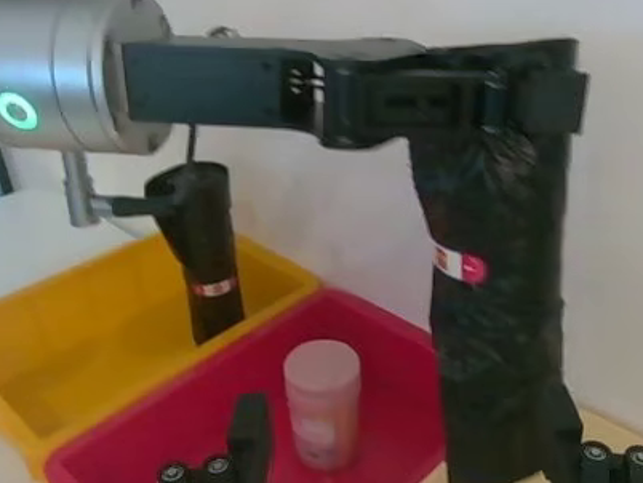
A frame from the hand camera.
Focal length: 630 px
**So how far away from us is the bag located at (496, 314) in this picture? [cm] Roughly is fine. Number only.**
21

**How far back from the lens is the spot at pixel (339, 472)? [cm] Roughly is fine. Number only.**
43

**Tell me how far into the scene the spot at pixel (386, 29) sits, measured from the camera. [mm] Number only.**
386

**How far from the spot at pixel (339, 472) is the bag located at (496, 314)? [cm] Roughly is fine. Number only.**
26

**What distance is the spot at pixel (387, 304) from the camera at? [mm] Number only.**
478

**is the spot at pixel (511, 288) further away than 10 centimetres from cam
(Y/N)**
Y

